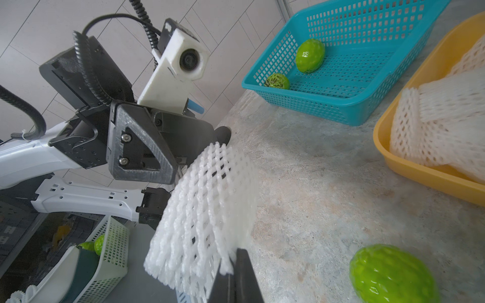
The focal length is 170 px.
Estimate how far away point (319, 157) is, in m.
0.36
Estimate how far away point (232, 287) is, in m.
0.07
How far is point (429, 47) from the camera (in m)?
0.33
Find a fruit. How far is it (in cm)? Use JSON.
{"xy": [310, 54], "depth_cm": 44.4}
